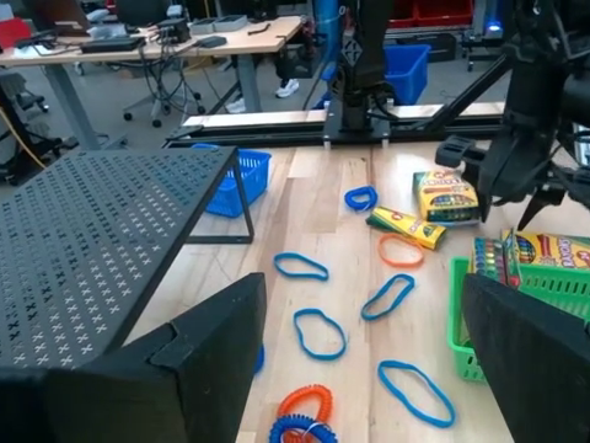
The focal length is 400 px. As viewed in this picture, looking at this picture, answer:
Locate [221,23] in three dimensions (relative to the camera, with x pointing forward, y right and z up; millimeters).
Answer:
(2099, -374, 1021)

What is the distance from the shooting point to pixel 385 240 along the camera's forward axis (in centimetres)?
51.1

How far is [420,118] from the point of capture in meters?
0.76

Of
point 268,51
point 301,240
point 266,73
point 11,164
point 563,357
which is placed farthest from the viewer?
point 266,73

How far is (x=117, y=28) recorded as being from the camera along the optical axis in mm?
2285

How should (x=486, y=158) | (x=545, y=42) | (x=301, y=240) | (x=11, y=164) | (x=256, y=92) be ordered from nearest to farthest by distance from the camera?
(x=545, y=42) < (x=486, y=158) < (x=301, y=240) < (x=256, y=92) < (x=11, y=164)

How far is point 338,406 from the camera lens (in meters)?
0.34

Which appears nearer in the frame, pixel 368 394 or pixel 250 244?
pixel 368 394

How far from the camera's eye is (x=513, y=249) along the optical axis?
31.5cm

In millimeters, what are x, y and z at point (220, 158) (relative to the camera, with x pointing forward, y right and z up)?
(447, -81, 69)

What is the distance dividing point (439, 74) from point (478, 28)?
72.1 cm

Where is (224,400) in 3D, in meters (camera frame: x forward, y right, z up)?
(0.078, -0.014, -0.035)

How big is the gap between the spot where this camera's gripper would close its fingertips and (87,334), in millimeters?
221

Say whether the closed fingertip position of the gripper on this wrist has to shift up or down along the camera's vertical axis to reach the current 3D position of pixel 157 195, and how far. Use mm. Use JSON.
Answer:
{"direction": "up", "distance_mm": 45}

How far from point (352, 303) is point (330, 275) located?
5.3 cm

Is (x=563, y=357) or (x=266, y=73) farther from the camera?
(x=266, y=73)

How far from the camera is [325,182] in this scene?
649 millimetres

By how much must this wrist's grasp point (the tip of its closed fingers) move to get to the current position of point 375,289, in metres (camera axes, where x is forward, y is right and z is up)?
(0.335, 0.071, -0.057)

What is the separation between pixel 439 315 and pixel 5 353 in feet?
1.17

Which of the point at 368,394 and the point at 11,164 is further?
the point at 11,164

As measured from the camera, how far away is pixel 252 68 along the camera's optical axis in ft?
7.15

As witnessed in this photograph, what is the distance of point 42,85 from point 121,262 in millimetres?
4074

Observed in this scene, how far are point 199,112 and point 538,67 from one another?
302.2cm

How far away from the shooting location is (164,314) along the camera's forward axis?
0.46m

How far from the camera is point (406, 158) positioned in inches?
26.70

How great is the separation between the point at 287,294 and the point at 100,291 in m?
0.21

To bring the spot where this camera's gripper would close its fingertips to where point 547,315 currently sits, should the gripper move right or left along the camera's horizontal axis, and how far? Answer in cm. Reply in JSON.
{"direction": "right", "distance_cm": 2.9}
